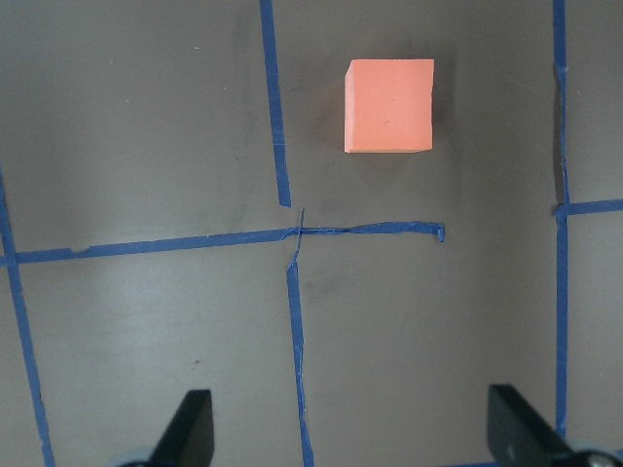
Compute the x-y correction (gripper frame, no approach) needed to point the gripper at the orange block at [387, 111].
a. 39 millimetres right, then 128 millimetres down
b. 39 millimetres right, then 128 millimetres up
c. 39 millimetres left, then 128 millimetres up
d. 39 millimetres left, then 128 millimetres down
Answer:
b.
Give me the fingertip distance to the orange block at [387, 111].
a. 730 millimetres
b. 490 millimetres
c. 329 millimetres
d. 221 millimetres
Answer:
d.
